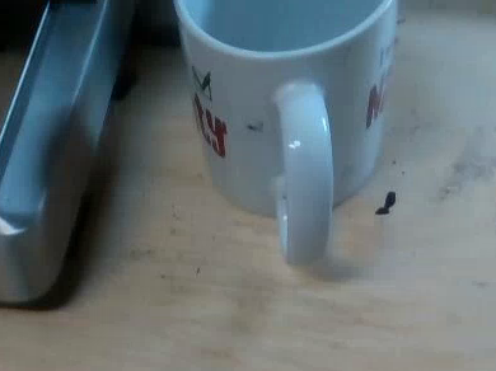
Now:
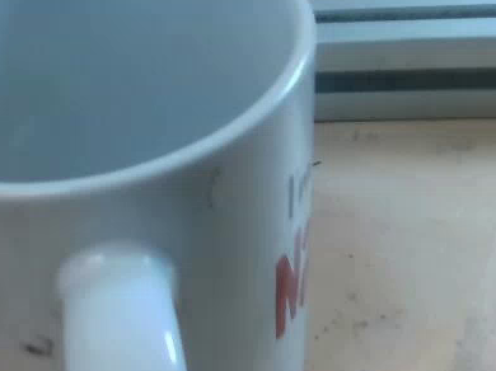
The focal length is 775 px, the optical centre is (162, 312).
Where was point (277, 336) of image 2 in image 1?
[366, 128]
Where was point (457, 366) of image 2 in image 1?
[466, 152]
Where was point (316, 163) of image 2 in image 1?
[401, 21]
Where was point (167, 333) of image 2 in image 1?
[323, 118]
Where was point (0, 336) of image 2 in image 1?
[235, 121]
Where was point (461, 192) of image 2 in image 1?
[491, 45]
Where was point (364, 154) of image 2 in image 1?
[433, 15]
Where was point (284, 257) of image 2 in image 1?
[374, 87]
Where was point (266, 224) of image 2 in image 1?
[367, 71]
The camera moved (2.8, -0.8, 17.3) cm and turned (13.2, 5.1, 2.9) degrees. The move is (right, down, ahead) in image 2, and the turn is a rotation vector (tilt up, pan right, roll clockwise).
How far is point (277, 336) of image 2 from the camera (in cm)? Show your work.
In image 1: (366, 128)
Lens distortion: small
Corrected for the turn = (366, 128) rotated by (-13.2, -5.1, -2.9) degrees = (284, 304)
Disparity in y = 304 - 336 = -32 px
Pixels from centre = 304 - 312 = -8 px
Depth = (focal length * move down - pixels from centre * move ahead) / disparity = (775 * (-0.8) - (-8) * 17.3) / (-32) = (-620 - (-138.4)) / (-32) = -481.6 / (-32) = 15.1 cm
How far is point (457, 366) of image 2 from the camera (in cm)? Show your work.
In image 1: (466, 152)
Lens distortion: small
Corrected for the turn = (466, 152) rotated by (-13.2, -5.1, -2.9) degrees = (379, 322)
Disparity in x = 379 - 457 = -78 px
Pixels from centre = 379 - 162 = 217 px
Depth = (focal length * move right - pixels from centre * move ahead) / disparity = (775 * 2.8 - 217 * 17.3) / (-78) = (2170 - 3754.1) / (-78) = -1584.1 / (-78) = 20.3 cm
